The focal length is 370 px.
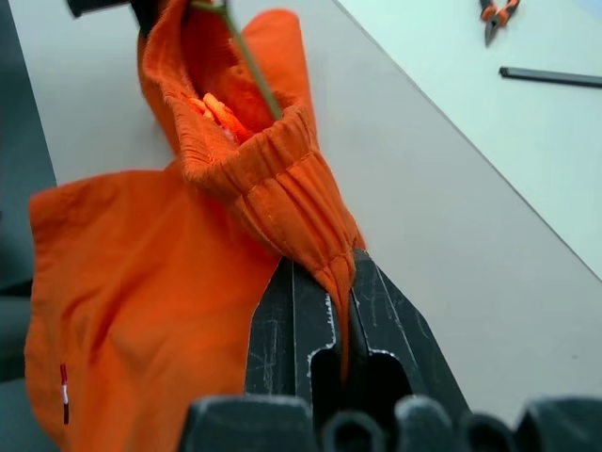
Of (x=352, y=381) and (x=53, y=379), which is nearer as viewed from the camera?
(x=352, y=381)

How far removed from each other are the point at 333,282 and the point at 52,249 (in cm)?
23.9

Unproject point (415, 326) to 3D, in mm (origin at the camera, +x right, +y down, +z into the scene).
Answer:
(21, 18, 64)

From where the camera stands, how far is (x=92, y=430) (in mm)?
178

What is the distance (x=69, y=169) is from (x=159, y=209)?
0.422 ft

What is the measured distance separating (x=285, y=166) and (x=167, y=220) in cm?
18.4

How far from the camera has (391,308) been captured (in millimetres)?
66

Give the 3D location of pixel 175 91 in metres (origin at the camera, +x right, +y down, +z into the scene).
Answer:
(-0.047, -0.051, 0.144)

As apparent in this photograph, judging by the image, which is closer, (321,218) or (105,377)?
(321,218)

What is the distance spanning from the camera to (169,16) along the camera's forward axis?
0.492 feet

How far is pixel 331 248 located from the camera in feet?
0.232

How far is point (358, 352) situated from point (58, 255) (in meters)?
0.240

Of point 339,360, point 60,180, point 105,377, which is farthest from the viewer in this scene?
point 60,180

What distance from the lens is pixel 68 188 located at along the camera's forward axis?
0.247 m

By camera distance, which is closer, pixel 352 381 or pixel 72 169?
pixel 352 381

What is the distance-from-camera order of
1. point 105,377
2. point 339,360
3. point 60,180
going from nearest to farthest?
point 339,360 < point 105,377 < point 60,180

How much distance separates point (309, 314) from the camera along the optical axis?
0.208 feet

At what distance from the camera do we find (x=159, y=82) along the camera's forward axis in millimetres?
146

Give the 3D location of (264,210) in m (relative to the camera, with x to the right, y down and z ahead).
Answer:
(-0.006, -0.003, 0.072)

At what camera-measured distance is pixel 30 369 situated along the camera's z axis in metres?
0.208

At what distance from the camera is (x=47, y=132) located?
1.118ft

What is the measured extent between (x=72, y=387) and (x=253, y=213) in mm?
184

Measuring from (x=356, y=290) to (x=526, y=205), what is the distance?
1.072 feet
